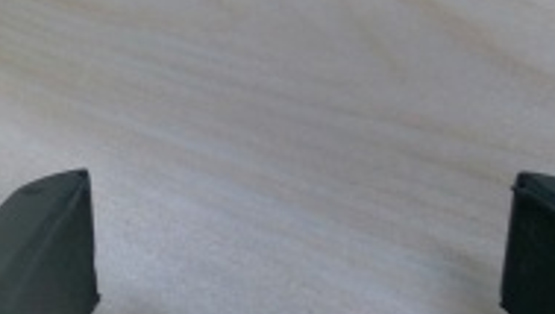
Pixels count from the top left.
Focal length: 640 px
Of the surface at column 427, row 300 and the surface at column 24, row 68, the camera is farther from the surface at column 24, row 68.
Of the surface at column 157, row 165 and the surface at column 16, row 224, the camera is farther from the surface at column 157, row 165.
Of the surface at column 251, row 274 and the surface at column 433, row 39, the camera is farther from the surface at column 433, row 39.
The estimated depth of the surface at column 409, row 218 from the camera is 12 centimeters.
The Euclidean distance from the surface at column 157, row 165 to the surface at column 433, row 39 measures 7 centimeters.
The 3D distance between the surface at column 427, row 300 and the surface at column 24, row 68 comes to 10 centimeters.
